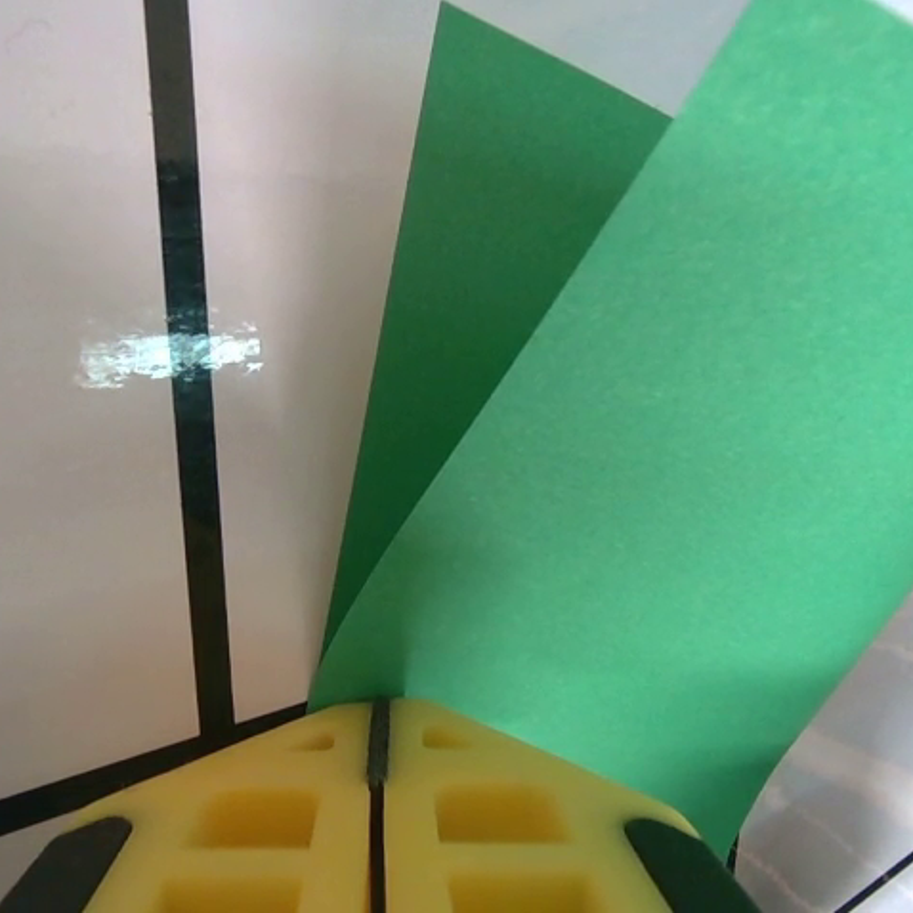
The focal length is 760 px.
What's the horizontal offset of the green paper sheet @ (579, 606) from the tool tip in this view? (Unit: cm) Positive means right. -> 2.5
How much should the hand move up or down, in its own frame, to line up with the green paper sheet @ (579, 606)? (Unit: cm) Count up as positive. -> 1.4
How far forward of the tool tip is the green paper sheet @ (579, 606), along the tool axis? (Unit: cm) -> 0.7
